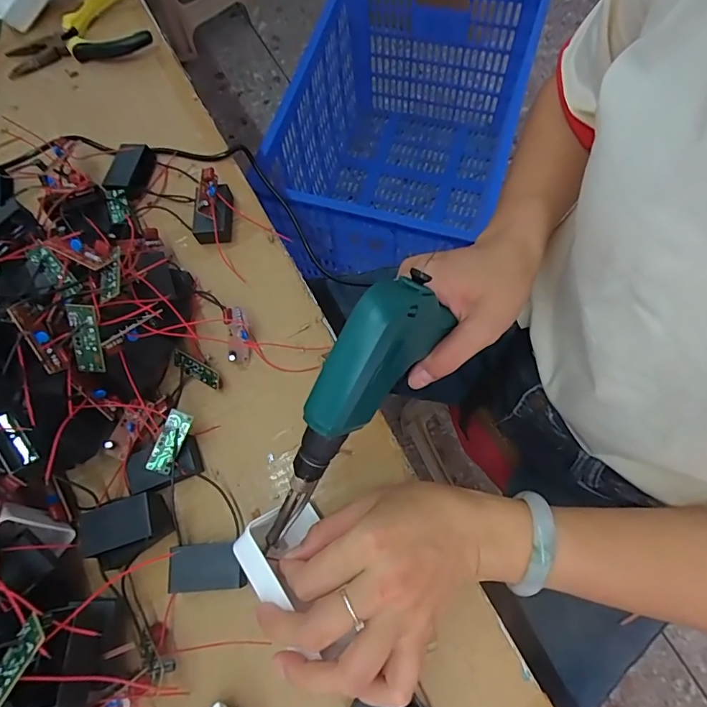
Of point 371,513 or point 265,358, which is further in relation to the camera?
point 265,358

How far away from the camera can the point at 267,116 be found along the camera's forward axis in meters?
1.441

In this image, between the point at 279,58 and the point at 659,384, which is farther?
the point at 279,58

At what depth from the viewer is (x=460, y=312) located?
0.294 metres

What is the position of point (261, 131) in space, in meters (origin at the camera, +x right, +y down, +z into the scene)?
(-0.294, -0.703, 1.451)

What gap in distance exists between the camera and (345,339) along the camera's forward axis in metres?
0.235

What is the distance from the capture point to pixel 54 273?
30.6 centimetres

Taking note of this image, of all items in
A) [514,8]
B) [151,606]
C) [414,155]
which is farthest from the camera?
[414,155]

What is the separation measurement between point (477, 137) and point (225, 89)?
792mm

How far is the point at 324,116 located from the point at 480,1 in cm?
42.4

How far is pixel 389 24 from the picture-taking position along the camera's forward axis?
1.174 metres

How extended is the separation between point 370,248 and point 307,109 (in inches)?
15.05

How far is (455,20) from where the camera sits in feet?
3.581

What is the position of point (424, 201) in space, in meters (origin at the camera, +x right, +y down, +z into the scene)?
(0.197, -0.423, 1.275)

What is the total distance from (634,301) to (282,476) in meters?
0.250

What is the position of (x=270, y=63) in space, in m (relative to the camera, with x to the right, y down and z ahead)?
(-0.269, -0.936, 1.483)

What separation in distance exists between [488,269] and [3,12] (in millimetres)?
624

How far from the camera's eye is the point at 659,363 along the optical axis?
0.790 feet

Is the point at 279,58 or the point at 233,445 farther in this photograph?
the point at 279,58

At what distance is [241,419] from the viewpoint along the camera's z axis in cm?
34.6

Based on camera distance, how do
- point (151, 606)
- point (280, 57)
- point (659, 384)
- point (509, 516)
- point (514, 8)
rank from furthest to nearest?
point (280, 57) > point (514, 8) > point (151, 606) > point (509, 516) > point (659, 384)

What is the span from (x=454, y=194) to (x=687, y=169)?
113.2 centimetres

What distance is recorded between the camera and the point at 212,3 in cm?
145.3
